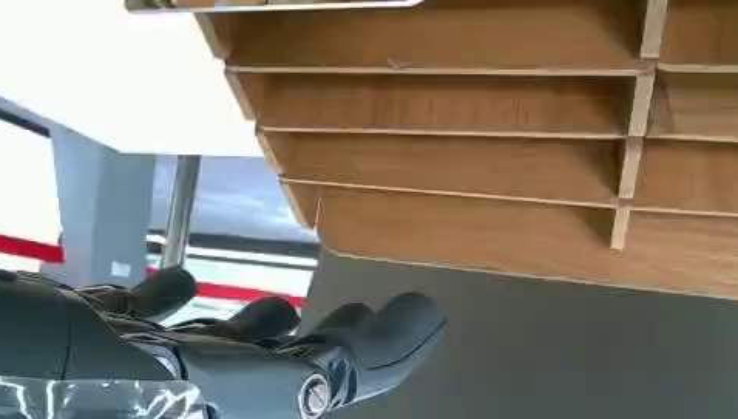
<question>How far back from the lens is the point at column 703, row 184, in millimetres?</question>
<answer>189</answer>
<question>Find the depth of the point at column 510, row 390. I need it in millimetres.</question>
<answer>312</answer>
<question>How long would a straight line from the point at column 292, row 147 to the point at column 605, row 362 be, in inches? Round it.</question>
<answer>7</answer>
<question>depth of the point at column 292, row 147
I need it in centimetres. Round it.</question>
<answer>21</answer>
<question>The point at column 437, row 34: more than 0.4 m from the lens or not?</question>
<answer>no</answer>
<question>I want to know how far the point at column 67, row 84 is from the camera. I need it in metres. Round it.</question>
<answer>0.52</answer>
